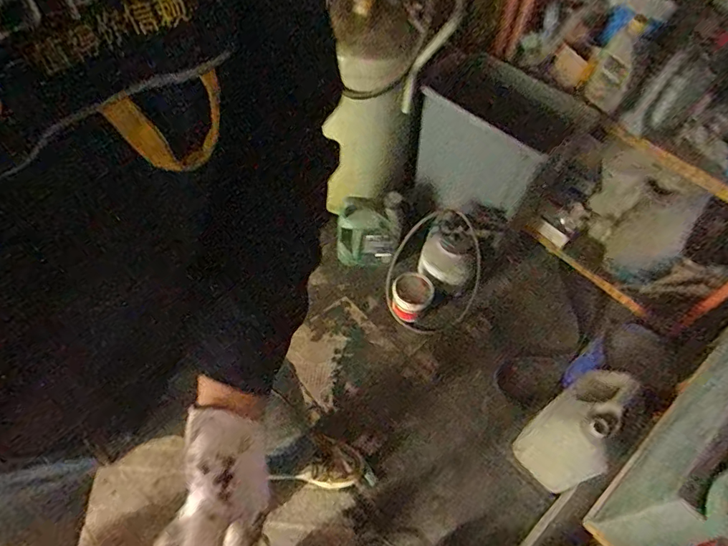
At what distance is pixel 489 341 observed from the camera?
4.857 feet

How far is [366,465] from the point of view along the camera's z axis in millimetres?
1256

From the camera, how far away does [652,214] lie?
4.761 ft

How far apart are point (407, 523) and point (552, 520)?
1.170 ft

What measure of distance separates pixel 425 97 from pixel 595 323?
91.4 cm

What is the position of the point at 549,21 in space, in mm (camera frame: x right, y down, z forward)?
(542, -734, 1341)

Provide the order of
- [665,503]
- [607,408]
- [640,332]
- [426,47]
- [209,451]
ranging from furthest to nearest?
[640,332]
[426,47]
[607,408]
[665,503]
[209,451]

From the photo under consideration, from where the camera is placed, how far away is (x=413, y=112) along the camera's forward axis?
1412mm

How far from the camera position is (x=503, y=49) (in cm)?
151.0

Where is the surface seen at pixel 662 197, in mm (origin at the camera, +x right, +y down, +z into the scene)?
(896, -227, 1381)

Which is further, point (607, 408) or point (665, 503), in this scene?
point (607, 408)

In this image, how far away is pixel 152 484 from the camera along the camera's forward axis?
3.930ft

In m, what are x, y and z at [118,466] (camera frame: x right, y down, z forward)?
(-0.642, 0.505, 1.204)

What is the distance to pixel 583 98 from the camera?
1.32 meters

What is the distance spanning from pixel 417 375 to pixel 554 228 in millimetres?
731

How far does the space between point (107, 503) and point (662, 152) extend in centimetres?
169.9

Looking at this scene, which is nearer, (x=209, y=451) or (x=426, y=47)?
(x=209, y=451)

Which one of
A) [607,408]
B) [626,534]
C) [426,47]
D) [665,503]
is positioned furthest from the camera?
[426,47]

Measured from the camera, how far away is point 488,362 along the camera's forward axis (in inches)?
57.37

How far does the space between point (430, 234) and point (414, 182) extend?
0.20 m

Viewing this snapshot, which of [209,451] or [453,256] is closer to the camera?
[209,451]

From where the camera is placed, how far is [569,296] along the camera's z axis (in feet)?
5.27

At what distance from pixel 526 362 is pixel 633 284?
0.41 m
